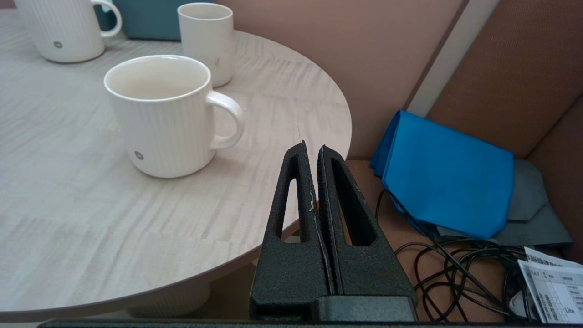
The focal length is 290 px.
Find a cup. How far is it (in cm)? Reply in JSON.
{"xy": [164, 116], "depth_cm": 22.9}
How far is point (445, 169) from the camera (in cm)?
59.0
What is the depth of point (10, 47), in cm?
44.8
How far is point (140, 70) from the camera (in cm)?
26.1
